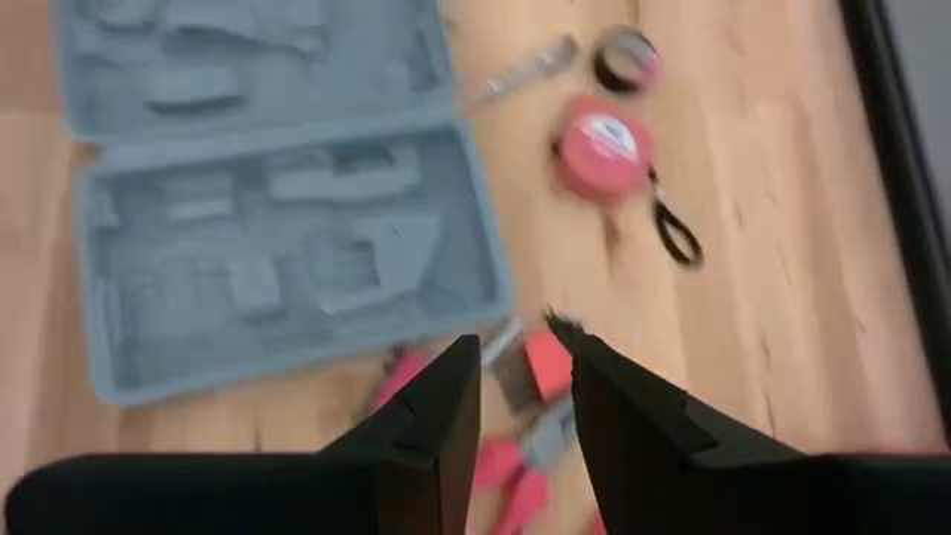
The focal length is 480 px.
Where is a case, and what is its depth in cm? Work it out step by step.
Pixel: (289, 238)
Edge pixels: (79, 203), (480, 165)
Size in the image = √((480 − 79)² + (203 − 165)²) = 403 px
True size ≈ 20.2 cm
Depth = focal length × true size / size in the image = 480 × 20.2 / 403 = 24.1 cm
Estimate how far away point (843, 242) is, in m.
0.34
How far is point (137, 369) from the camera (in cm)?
23.1
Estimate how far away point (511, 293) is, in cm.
25.9
